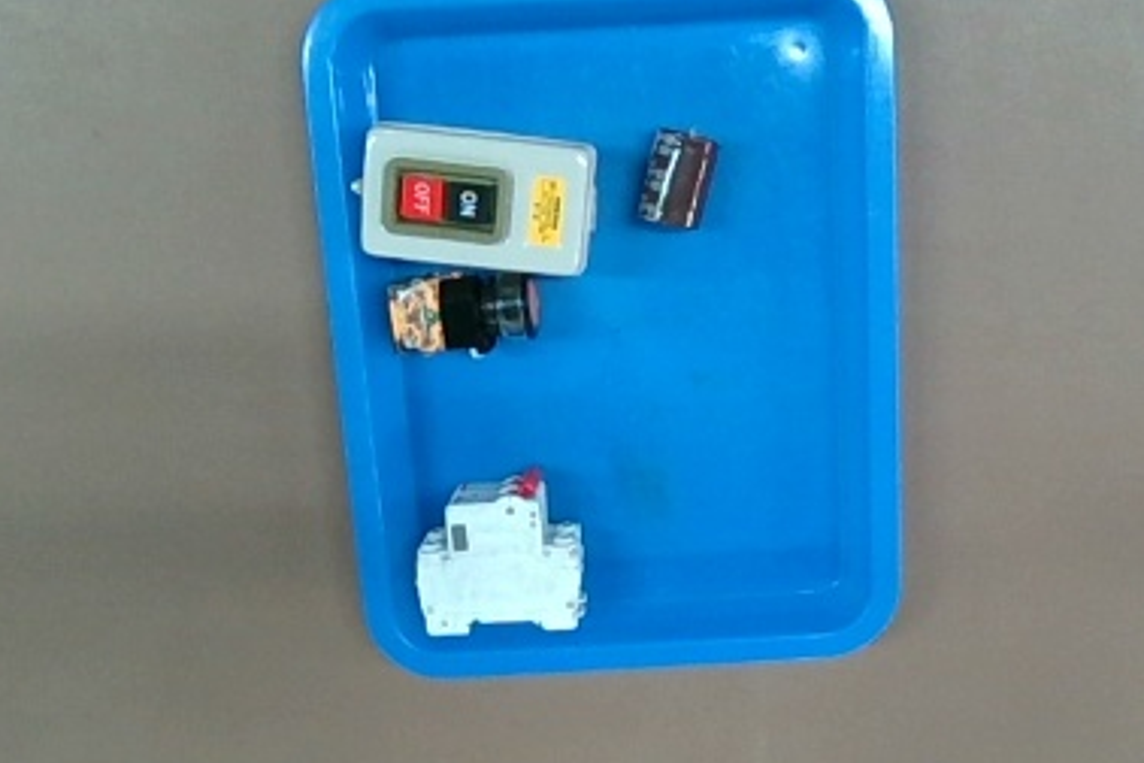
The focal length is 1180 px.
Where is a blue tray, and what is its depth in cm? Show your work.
Location: (700, 401)
Endpoints: (333, 333), (895, 302)
Apparent size = sqrt((895 - 333)^2 + (333 - 302)^2) = 563 px
True size ≈ 26.0 cm
Distance = focal length * true size / apparent size = 1180 * 26.0 / 563 = 54.5 cm
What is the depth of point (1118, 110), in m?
0.553
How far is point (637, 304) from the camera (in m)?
0.572
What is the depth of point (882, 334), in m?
0.549
